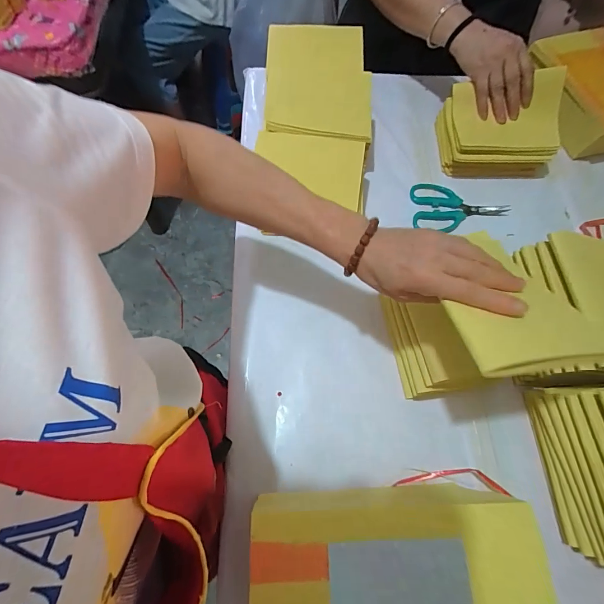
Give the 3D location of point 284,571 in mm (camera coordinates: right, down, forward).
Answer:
(-13, 207, 265)

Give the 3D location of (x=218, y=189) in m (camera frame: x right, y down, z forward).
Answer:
(-0.077, -0.103, 0.315)

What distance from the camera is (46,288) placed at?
16.5 centimetres

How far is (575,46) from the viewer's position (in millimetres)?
646

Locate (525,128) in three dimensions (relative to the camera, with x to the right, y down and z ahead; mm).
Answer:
(360, -281, 557)

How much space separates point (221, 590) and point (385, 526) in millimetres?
175

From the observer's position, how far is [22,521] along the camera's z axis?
0.139 metres

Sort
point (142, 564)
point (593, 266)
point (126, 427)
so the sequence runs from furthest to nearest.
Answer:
1. point (593, 266)
2. point (142, 564)
3. point (126, 427)

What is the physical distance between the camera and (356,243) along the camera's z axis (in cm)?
30.6

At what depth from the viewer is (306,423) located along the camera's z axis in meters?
0.429

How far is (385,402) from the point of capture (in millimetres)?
437

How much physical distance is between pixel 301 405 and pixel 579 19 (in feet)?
3.351

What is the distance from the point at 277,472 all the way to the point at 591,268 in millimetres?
451

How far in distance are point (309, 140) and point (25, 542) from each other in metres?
0.523

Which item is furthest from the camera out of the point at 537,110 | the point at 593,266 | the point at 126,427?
the point at 537,110

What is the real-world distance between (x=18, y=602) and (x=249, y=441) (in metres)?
0.294

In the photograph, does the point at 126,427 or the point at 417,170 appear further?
the point at 417,170

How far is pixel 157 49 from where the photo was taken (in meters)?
1.266

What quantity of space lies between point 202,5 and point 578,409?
1500 mm

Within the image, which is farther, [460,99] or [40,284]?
[460,99]

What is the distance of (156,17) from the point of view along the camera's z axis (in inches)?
48.93

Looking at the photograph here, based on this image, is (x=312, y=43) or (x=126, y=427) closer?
(x=126, y=427)

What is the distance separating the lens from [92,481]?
0.507ft
